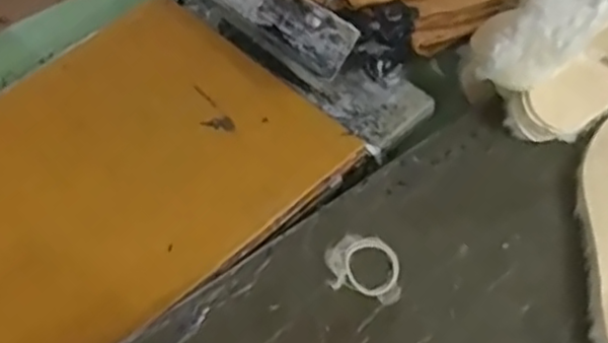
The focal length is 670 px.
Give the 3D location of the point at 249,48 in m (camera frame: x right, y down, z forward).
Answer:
(-0.066, -0.149, 0.809)

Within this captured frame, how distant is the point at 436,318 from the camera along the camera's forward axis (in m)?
0.587

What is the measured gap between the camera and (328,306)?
591mm

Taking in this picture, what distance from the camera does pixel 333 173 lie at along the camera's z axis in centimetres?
67.8

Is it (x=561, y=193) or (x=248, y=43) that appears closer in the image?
(x=561, y=193)

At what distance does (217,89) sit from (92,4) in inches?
11.53

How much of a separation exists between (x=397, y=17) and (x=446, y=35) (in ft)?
0.295

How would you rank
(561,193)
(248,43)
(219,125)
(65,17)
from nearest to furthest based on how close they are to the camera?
(561,193), (219,125), (248,43), (65,17)

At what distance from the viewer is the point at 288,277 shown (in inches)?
23.79

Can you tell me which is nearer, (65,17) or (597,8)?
(597,8)

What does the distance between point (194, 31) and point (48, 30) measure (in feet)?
0.723

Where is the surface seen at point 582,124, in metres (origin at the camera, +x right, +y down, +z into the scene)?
(0.270, -0.046, 0.659)

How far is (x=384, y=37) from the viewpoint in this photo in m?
0.666

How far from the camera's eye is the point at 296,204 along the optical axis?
2.168 ft

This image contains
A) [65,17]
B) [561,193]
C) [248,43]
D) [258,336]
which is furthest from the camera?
[65,17]

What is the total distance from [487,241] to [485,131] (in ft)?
0.406

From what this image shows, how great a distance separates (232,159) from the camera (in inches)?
27.44

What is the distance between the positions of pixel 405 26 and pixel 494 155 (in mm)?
156

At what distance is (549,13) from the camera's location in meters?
0.670

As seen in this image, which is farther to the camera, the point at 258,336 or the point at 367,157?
the point at 367,157

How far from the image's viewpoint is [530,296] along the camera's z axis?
598 mm

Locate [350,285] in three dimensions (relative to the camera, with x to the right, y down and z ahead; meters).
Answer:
(0.041, 0.101, 0.601)

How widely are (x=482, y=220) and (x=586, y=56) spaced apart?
20.6cm
